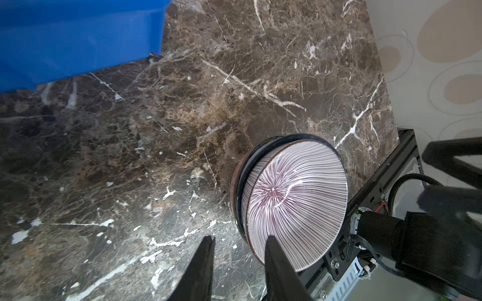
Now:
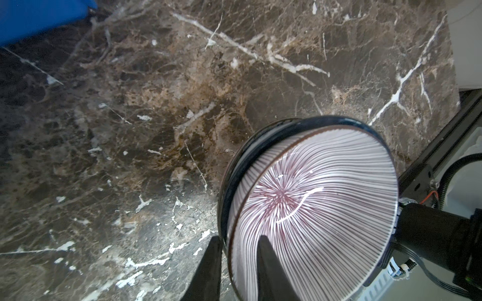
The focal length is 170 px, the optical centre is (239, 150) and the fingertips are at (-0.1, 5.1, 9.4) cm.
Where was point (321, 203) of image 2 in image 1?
[300, 198]
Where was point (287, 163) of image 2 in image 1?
[278, 166]
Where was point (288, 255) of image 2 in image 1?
[277, 234]
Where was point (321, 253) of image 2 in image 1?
[300, 233]
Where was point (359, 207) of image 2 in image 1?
[325, 198]
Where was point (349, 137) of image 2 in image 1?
[317, 149]
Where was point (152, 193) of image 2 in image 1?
[176, 185]
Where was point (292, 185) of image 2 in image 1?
[281, 183]
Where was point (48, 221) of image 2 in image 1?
[97, 200]
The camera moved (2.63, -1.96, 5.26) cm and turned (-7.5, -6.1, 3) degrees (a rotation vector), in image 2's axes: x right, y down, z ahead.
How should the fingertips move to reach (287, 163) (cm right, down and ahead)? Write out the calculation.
In image 1: (278, 166)
Lens distortion: small
With the camera's turn undone = (278, 166) rotated by (7.5, 6.1, -3) degrees = (298, 141)
Disparity in y = 141 - 163 = -22 px
Pixels from centre = 141 - 150 = -9 px
Depth = (focal length * move down - pixels from centre * move ahead) / disparity = (170 * (-1.96) - (-9) * 5.26) / (-22) = (-333.2 - (-47.34)) / (-22) = -285.86 / (-22) = 13.0 cm
Right of the camera = (x - centre x) * depth / focal length = (287 - 239) * 13.0 / 170 = 3.7 cm
Down from the camera = (y - centre y) * depth / focal length = (163 - 150) * 13.0 / 170 = 1.0 cm
From the fingertips = (right, down, depth) - fingertips = (3.7, 1.0, 13.0) - (-0.1, 5.1, 9.4) = (3.8, -4.1, 3.6) cm
Between the fingers? no
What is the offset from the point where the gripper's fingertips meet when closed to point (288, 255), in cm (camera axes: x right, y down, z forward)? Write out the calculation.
In image 1: (277, 234)
Lens distortion: small
With the camera's turn undone = (277, 234) rotated by (7.5, 6.1, -3) degrees = (298, 207)
Disparity in y = 207 - 255 = -48 px
Pixels from centre = 207 - 150 = 57 px
Depth = (focal length * move down - pixels from centre * move ahead) / disparity = (170 * (-1.96) - 57 * 5.26) / (-48) = (-333.2 - 299.82) / (-48) = -633.02 / (-48) = 13.2 cm
Right of the camera: about 3.8 cm
Down from the camera: about 7.7 cm
From the fingertips = (right, down, depth) - fingertips = (3.8, 7.7, 13.2) - (-0.1, 5.1, 9.4) = (3.9, 2.6, 3.8) cm
Between the fingers? no
